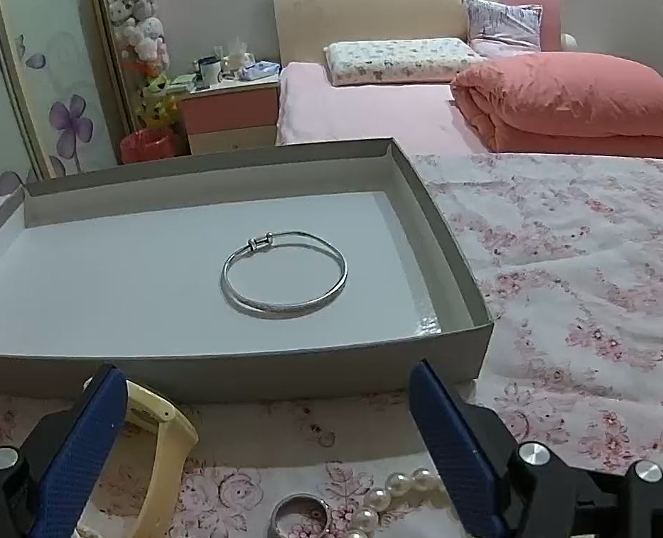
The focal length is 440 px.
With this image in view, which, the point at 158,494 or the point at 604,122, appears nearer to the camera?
the point at 158,494

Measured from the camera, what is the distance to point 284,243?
27.9 cm

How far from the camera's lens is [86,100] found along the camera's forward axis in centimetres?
166.4

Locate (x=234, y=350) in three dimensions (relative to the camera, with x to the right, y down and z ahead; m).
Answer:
(-0.047, 0.040, 0.209)

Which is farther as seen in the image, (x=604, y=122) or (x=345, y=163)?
(x=604, y=122)

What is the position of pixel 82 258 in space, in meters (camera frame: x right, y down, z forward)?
(-0.176, -0.006, 0.277)

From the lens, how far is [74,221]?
320 mm

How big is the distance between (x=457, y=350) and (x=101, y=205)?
29.3 centimetres

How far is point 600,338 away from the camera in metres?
0.199

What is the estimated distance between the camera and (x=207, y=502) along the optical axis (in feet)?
0.478

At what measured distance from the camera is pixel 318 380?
0.175 meters

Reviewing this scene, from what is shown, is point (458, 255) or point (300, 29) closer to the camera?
point (458, 255)

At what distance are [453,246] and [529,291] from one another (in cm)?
5.9

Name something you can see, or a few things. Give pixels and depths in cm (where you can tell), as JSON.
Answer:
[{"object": "ring", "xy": [302, 519]}, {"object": "yellow band", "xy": [163, 465]}, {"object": "thin silver bangle", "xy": [284, 309]}, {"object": "tray", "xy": [199, 377], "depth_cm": 16.8}]

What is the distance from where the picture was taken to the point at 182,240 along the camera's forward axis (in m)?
0.287

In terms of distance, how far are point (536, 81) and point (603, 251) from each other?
3.030ft

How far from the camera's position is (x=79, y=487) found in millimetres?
71

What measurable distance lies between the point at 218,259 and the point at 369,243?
0.312 feet
